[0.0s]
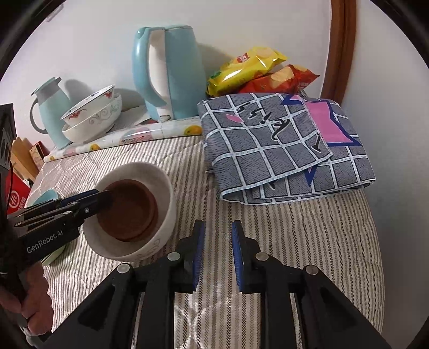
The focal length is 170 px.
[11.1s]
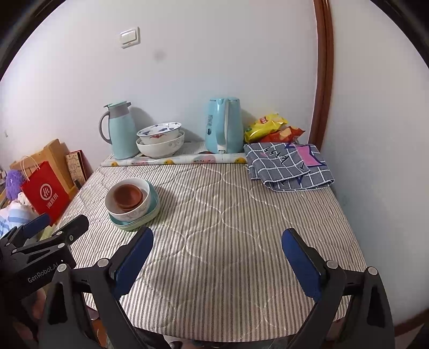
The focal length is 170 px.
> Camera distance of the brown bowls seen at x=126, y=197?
0.369 metres.
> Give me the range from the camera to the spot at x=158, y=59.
0.495 metres.
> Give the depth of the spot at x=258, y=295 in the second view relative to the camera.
0.242 metres.
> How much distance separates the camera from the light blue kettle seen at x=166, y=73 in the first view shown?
0.236 metres.
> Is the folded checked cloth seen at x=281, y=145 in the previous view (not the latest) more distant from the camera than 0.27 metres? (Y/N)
N.
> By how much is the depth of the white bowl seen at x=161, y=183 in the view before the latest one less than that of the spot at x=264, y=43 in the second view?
0.276 metres.
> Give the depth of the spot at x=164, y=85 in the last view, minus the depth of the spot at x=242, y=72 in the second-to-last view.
0.292 metres.
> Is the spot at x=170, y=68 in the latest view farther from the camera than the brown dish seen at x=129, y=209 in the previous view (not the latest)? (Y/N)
Y.
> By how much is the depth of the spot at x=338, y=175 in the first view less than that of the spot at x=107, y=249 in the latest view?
0.111 metres.
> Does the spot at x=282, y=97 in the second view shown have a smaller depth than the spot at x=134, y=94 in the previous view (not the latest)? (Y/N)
N.
